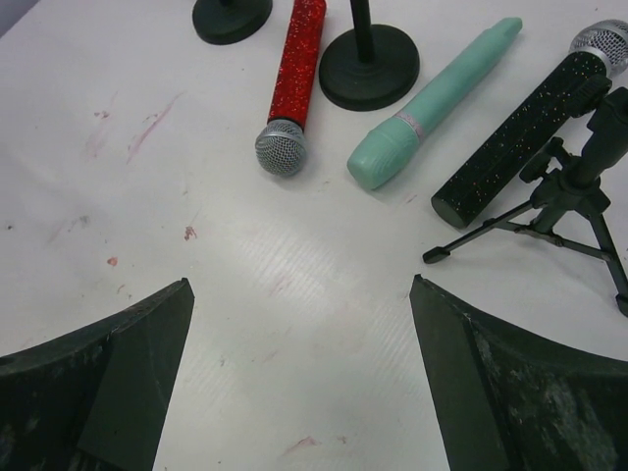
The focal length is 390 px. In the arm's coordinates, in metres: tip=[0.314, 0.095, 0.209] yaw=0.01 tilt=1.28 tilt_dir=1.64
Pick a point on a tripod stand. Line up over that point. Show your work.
Tripod stand: pixel (570, 188)
Going straight down, the gripper lands at: (358, 348)
Error right in the picture ≈ 0.148 m
Error up in the picture ≈ 0.079 m
Picture right, in the arm's axes = (cos(yaw), sin(yaw)) = (cos(0.01), sin(0.01)) = (1.000, 0.010)
Picture up, in the arm's axes = (-sin(yaw), cos(yaw)) = (-0.010, 1.000)
Move = error right × picture right + error up × picture up = 0.148 × (1.000, 0.010) + 0.079 × (-0.010, 1.000) = (0.147, 0.080) m
Target = tip + move = (0.314, 0.095) + (0.147, 0.080) = (0.461, 0.175) m
Distance to move = √(0.147² + 0.080²) = 0.167 m
Lined up already (within 0.02 m)? 0.167 ≥ 0.02, so no
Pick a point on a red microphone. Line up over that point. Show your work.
Red microphone: pixel (280, 144)
Going straight down, the gripper lands at: (358, 348)
Error right in the picture ≈ -0.058 m
Error up in the picture ≈ 0.181 m
Picture right, in the arm's axes = (cos(yaw), sin(yaw)) = (cos(0.01), sin(0.01)) = (1.000, 0.010)
Picture up, in the arm's axes = (-sin(yaw), cos(yaw)) = (-0.010, 1.000)
Move = error right × picture right + error up × picture up = -0.058 × (1.000, 0.010) + 0.181 × (-0.010, 1.000) = (-0.060, 0.180) m
Target = tip + move = (0.314, 0.095) + (-0.060, 0.180) = (0.254, 0.275) m
Distance to move = √((-0.060)² + 0.180²) = 0.190 m
Lined up already (within 0.02 m)? 0.190 ≥ 0.02, so no
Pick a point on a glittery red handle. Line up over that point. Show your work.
Glittery red handle: pixel (297, 69)
Going straight down, the gripper lands at: (358, 348)
Error right in the picture ≈ -0.044 m
Error up in the picture ≈ 0.282 m
Picture right, in the arm's axes = (cos(yaw), sin(yaw)) = (cos(0.01), sin(0.01)) = (1.000, 0.010)
Picture up, in the arm's axes = (-sin(yaw), cos(yaw)) = (-0.010, 1.000)
Move = error right × picture right + error up × picture up = -0.044 × (1.000, 0.010) + 0.282 × (-0.010, 1.000) = (-0.047, 0.282) m
Target = tip + move = (0.314, 0.095) + (-0.047, 0.282) = (0.267, 0.377) m
Distance to move = √((-0.047)² + 0.282²) = 0.286 m
Lined up already (within 0.02 m)? 0.286 ≥ 0.02, so no
